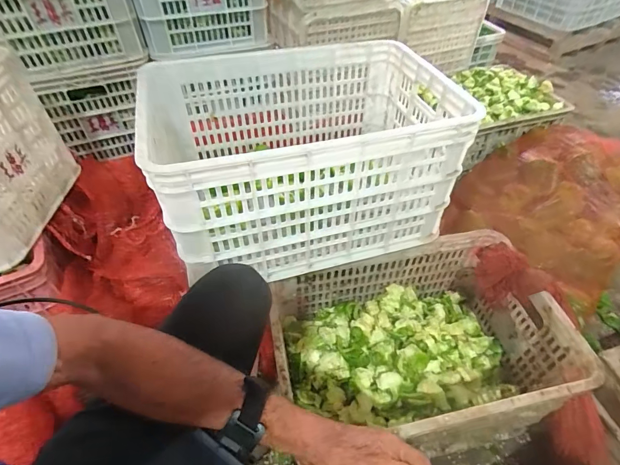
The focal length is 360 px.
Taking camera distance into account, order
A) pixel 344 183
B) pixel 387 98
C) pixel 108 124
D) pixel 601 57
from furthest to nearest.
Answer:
pixel 601 57, pixel 108 124, pixel 387 98, pixel 344 183

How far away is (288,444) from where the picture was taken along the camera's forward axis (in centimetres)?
33.4

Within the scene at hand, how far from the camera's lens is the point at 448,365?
73.6 centimetres

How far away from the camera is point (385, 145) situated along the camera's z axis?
540 mm

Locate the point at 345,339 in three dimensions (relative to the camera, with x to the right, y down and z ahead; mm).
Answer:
(77, 225, 756)

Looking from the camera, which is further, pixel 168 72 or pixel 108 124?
pixel 108 124

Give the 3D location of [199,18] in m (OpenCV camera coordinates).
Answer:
(-0.271, -0.531, 0.927)

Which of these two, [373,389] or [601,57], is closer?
[373,389]

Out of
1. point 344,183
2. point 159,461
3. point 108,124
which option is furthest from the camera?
point 108,124

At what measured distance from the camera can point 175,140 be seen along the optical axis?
2.634 feet

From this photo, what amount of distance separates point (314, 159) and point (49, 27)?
714 millimetres

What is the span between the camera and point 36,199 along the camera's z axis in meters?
0.770

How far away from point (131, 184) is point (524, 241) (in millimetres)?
1096

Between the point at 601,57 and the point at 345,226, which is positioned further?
the point at 601,57

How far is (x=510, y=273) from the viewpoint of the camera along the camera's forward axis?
704 millimetres

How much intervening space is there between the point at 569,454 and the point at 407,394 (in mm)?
308

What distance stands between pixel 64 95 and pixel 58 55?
0.313 ft

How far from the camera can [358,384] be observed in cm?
66.7

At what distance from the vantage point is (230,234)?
0.583 metres

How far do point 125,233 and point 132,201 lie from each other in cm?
13.0

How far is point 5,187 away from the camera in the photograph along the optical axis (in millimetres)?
712

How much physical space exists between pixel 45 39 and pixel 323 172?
72.6cm

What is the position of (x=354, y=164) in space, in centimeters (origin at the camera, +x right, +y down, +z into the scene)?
(7.0, -10.5, 55.8)
